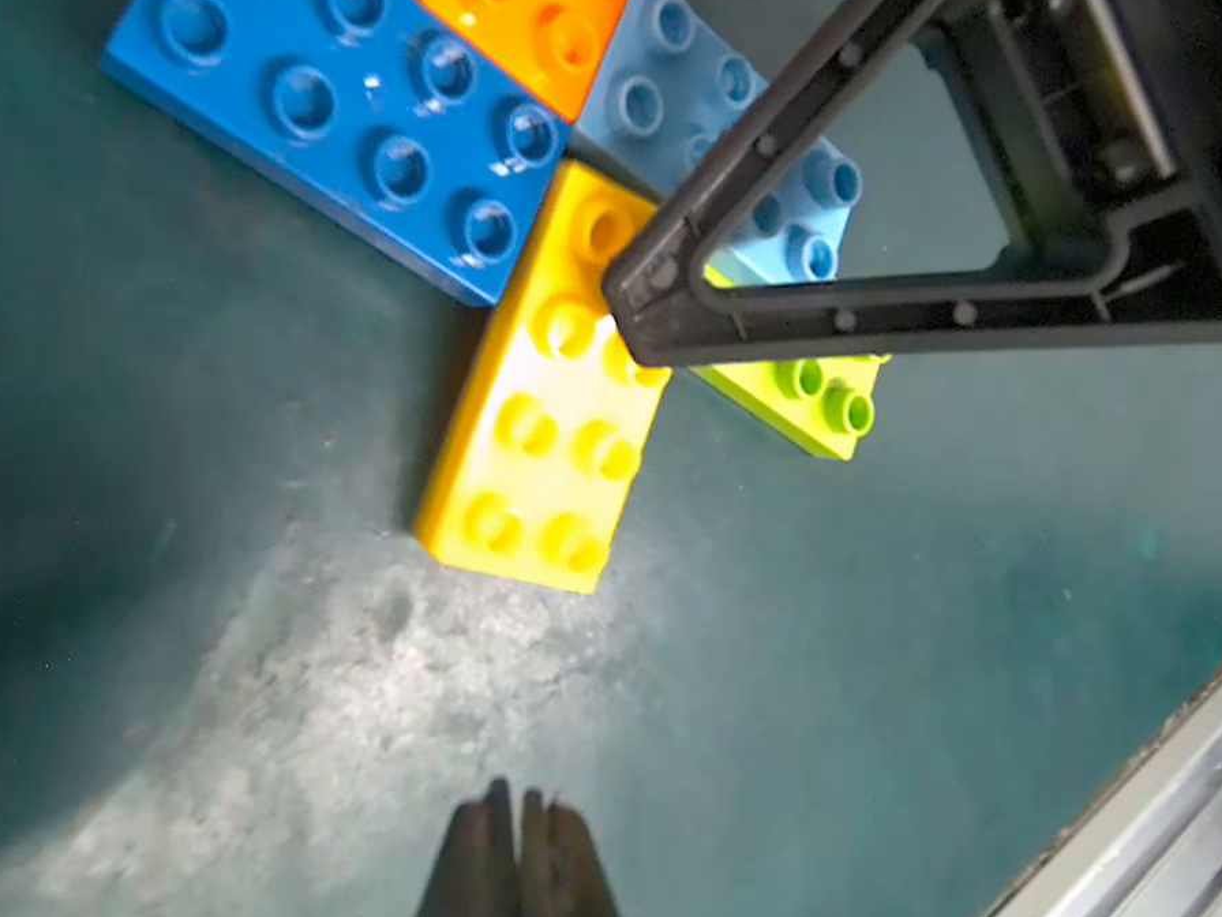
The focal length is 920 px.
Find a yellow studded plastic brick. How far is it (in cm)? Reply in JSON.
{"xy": [559, 403], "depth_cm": 15.2}
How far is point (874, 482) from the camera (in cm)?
21.3
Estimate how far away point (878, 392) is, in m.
0.213
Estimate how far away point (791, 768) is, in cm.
19.8
